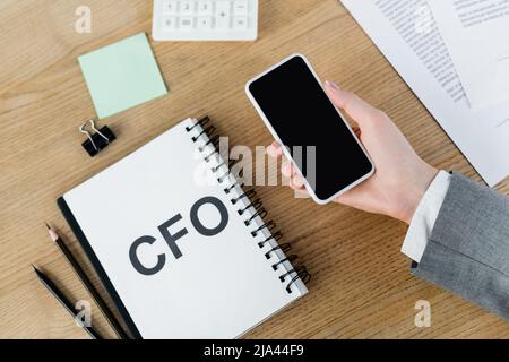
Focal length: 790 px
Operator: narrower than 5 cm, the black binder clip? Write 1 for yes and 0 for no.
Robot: 1
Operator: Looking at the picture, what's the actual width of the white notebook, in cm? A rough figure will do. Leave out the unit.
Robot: 18
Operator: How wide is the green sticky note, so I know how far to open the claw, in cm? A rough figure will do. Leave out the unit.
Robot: 8
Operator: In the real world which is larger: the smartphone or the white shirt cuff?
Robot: smartphone
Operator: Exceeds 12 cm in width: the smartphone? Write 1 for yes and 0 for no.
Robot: 0
